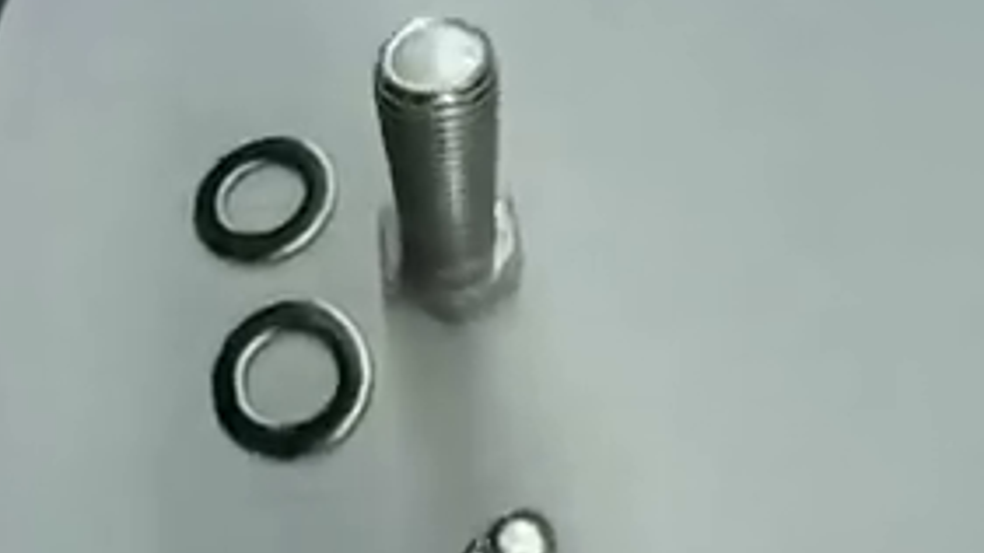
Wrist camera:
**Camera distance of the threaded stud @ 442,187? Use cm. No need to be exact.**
roughly 13 centimeters

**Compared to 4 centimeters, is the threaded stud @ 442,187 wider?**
no

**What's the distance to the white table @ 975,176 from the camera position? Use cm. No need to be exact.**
roughly 18 centimeters

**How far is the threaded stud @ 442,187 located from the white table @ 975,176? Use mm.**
roughly 167 millimeters

